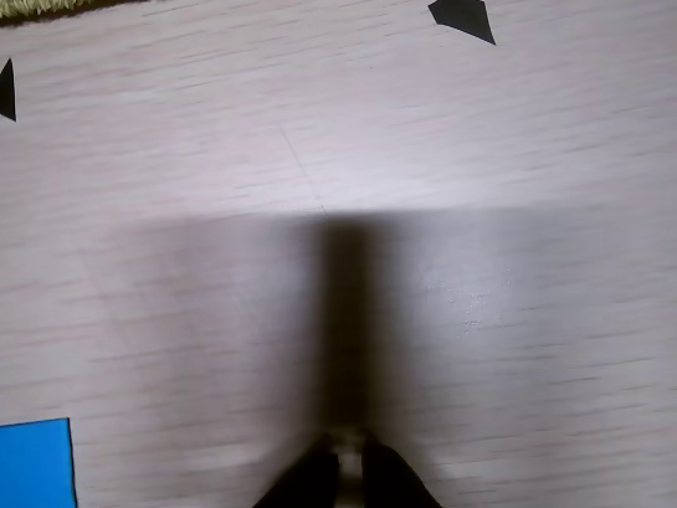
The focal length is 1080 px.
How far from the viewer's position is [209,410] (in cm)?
23.5

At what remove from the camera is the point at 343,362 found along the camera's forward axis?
0.235 m

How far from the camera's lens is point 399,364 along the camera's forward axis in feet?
0.770

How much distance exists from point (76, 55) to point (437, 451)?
12.0 cm

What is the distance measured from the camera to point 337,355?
0.770 ft

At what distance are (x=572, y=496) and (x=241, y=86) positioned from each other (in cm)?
11.6

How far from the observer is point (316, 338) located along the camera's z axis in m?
0.235

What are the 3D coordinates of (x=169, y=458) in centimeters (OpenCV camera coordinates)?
(-3.7, 4.5, 23.5)

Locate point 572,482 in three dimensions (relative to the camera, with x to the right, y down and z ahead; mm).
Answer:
(50, 49, 232)

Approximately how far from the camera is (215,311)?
0.236 meters

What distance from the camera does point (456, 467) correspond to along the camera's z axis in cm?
23.4

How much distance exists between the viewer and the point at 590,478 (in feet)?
0.761

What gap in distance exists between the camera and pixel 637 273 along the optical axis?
0.770 feet

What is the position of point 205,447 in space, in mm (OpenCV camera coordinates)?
(-29, 42, 235)
